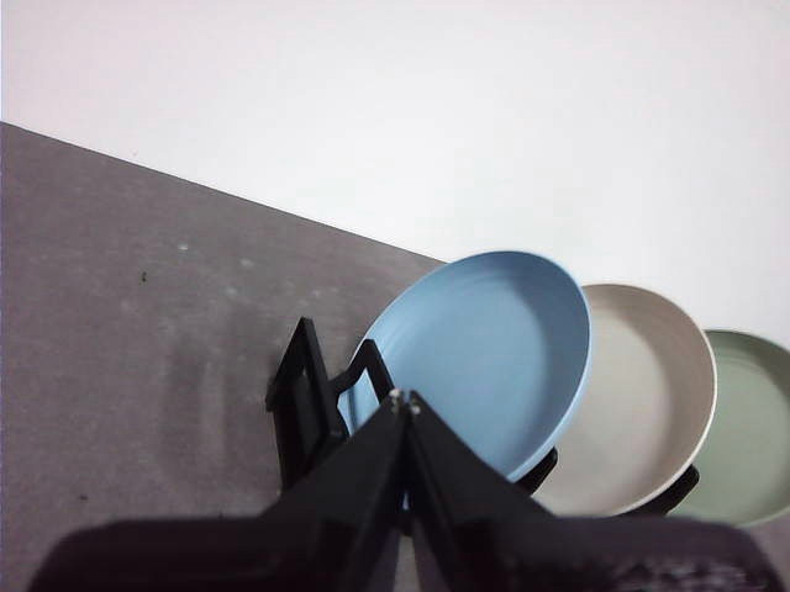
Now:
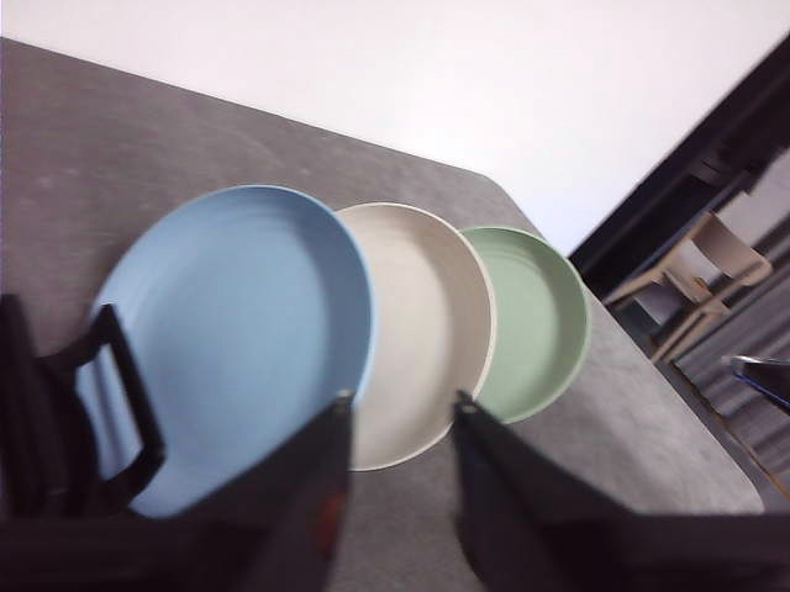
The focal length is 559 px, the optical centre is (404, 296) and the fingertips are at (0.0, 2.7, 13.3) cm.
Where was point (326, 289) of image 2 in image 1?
[545, 339]
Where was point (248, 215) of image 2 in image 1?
[481, 279]
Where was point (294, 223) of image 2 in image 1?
[520, 283]
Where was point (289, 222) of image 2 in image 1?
[516, 283]
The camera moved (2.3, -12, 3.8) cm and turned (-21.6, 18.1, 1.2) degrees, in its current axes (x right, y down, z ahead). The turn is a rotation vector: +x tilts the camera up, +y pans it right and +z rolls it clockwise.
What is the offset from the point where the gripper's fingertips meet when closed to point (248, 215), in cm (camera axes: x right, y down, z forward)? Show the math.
Same point in image 1: (481, 279)
Lens distortion: small
Without the rotation = (481, 279) rotated by (21.6, -18.1, -1.2) degrees = (297, 52)
Disparity in y = 52 - 215 = -163 px
Pixels from centre = 52 - 296 = -244 px
Depth = (focal length * move down - pixels from centre * move ahead) / disparity = (559 * (-12) - (-244) * 3.8) / (-163) = (-6708 - (-927.2)) / (-163) = -5780.8 / (-163) = 35.5 cm
Right of the camera = (x - centre x) * depth / focal length = (248 - 404) * 35.5 / 559 = -9.9 cm
Down from the camera = (y - centre y) * depth / focal length = (215 - 296) * 35.5 / 559 = -5.1 cm
Offset = (right, down, depth) - fingertips = (-9.9, -5.1, 35.5) - (0.0, 2.7, 13.3) = (-9.9, -7.8, 22.2) cm
Would closing now pinch that exact spot? no
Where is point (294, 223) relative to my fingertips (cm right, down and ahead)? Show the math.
Same point in image 1: (520, 283)
Lens distortion: small
Without the rotation = (520, 283) rotated by (21.6, -18.1, -1.2) degrees = (339, 59)
Disparity in y = 59 - 223 = -164 px
Pixels from centre = 59 - 296 = -237 px
Depth = (focal length * move down - pixels from centre * move ahead) / disparity = (559 * (-12) - (-237) * 3.8) / (-164) = (-6708 - (-900.6)) / (-164) = -5807.4 / (-164) = 35.4 cm
Right of the camera = (x - centre x) * depth / focal length = (294 - 404) * 35.4 / 559 = -7.0 cm
Down from the camera = (y - centre y) * depth / focal length = (223 - 296) * 35.4 / 559 = -4.6 cm
Offset = (right, down, depth) - fingertips = (-7.0, -4.6, 35.4) - (0.0, 2.7, 13.3) = (-7.0, -7.3, 22.1) cm
Would closing now pinch that exact spot? no
